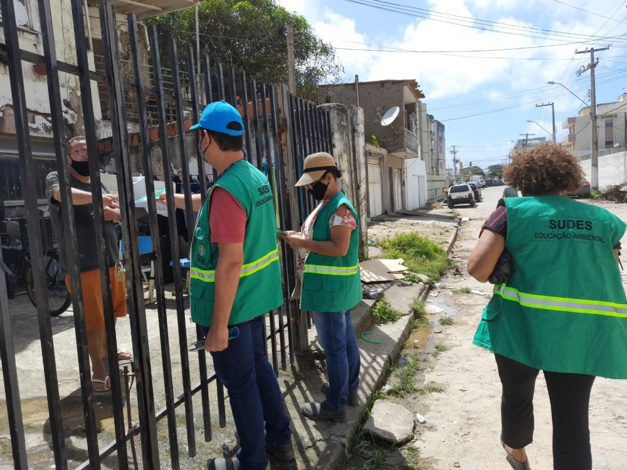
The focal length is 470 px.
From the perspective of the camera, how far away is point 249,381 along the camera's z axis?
87.5 inches

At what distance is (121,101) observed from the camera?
209cm

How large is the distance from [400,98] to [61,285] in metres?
17.6

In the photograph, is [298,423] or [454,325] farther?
[454,325]

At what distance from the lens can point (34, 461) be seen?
253 cm

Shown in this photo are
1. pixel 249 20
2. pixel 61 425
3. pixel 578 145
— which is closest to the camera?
pixel 61 425

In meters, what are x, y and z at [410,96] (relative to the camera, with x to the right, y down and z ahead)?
(4.80, -6.85, 23.20)

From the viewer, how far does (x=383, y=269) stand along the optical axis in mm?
7441

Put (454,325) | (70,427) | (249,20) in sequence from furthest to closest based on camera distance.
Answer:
(249,20), (454,325), (70,427)

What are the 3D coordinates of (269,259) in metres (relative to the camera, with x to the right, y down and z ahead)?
(-0.22, 0.12, 2.35)

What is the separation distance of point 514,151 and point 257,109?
171cm

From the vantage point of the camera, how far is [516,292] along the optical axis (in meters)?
2.26

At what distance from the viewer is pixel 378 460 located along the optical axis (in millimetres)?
2893

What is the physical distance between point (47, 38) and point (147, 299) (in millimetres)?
5471

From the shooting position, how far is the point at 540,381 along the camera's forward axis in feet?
13.5

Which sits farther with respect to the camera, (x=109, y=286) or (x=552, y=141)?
(x=552, y=141)

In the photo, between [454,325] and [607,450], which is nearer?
[607,450]

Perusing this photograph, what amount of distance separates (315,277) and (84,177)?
5.67 feet

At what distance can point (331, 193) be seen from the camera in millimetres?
3057

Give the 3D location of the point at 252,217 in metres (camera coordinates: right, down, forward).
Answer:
(-0.28, -0.08, 2.15)

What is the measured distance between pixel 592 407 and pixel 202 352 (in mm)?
2961

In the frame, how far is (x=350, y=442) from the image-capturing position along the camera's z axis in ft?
9.77

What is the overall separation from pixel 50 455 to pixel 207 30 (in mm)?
16904
